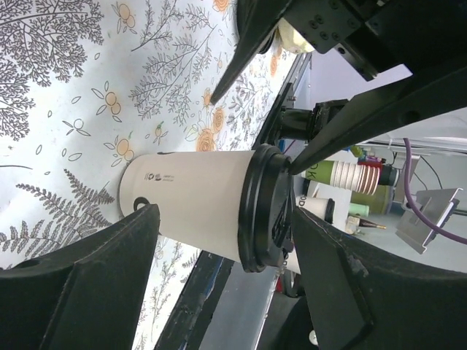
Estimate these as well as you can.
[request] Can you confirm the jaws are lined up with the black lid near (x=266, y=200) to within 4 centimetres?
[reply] Yep
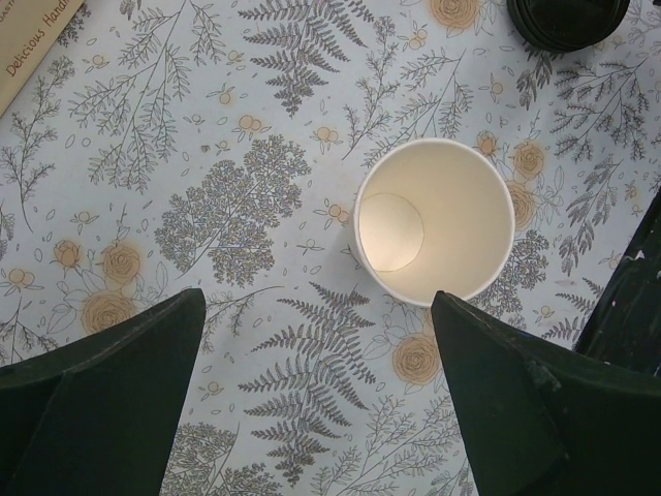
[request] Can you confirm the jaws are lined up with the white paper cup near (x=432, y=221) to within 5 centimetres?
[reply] Nope
